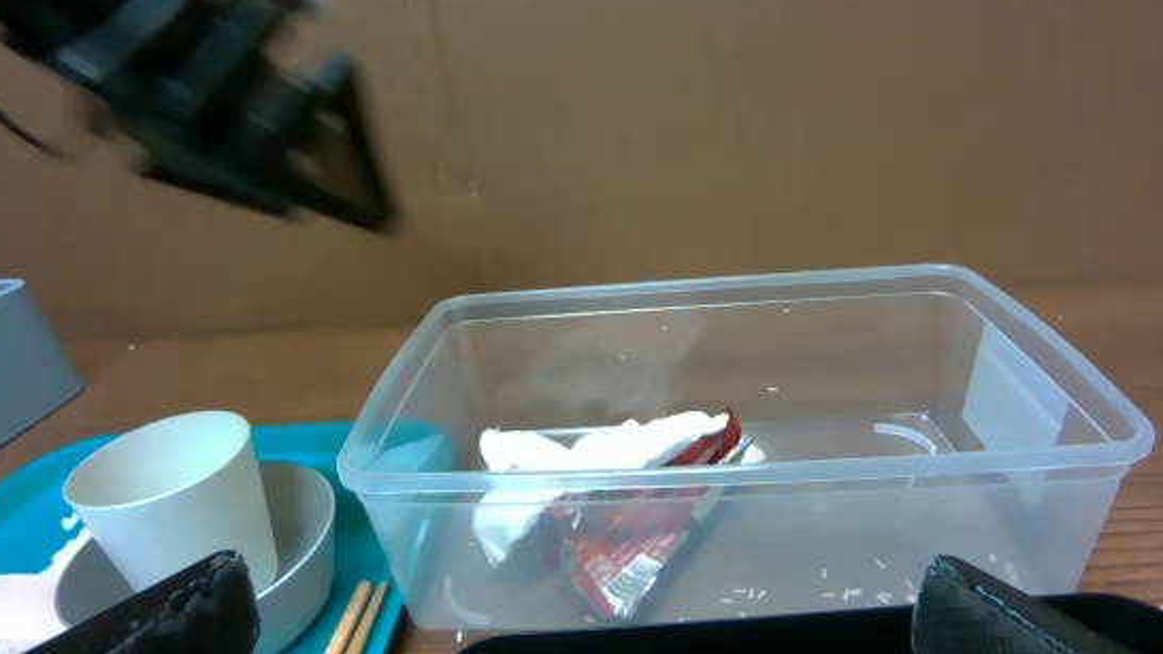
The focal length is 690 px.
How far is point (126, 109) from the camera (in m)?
0.26
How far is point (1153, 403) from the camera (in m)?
0.43
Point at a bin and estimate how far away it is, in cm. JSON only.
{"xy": [761, 363], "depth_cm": 42.8}
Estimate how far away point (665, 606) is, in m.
0.31
